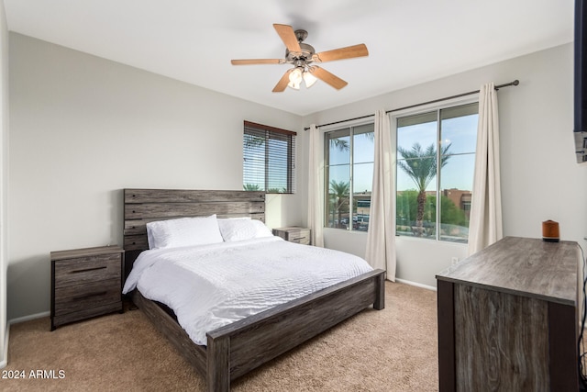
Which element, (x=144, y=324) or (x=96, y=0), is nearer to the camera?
(x=96, y=0)

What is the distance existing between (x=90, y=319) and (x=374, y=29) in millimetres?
3824

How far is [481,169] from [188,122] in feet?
11.9

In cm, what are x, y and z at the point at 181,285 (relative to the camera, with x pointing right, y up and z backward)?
(-86, -68, -208)

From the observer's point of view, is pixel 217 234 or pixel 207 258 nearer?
pixel 207 258

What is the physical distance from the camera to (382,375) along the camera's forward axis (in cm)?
186

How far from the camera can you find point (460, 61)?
3082 millimetres

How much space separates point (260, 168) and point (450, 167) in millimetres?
2755

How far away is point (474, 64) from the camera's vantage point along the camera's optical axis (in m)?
3.12

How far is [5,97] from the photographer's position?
2.28 meters

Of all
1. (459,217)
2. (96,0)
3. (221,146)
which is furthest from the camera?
(221,146)

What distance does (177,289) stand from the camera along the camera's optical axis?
6.79 feet

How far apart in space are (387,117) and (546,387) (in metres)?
3.47

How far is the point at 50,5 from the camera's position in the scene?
2.21 metres

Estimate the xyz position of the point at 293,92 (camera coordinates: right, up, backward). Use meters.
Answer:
(0.01, 1.54, -4.04)

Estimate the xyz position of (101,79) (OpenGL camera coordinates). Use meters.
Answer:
(-2.11, 1.28, -2.99)

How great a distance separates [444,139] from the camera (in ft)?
11.6

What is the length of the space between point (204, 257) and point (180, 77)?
2.36 m

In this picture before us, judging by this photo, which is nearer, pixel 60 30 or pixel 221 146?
pixel 60 30

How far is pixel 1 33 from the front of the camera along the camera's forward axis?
195cm

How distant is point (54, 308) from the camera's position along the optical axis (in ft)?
7.88

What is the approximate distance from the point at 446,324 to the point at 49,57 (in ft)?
12.9

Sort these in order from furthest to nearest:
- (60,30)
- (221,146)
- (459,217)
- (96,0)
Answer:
(221,146) > (459,217) > (60,30) > (96,0)
